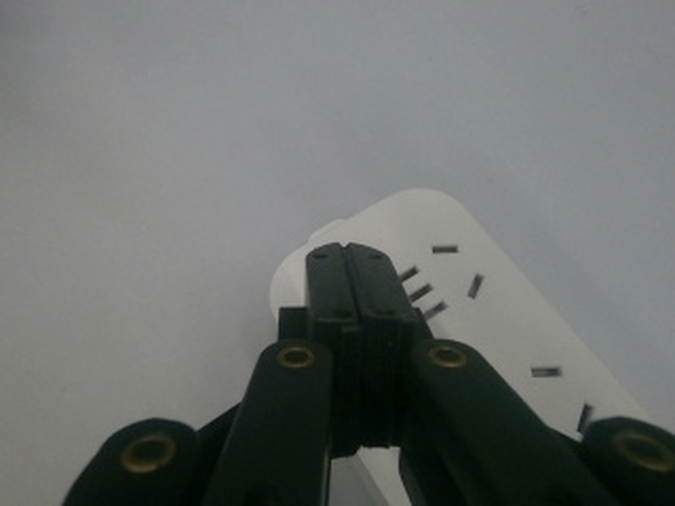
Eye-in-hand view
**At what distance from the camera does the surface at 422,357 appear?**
~7.1 centimetres

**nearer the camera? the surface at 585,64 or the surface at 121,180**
the surface at 121,180

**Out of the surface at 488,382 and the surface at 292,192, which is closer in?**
the surface at 488,382

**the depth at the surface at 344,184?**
~18.5 centimetres

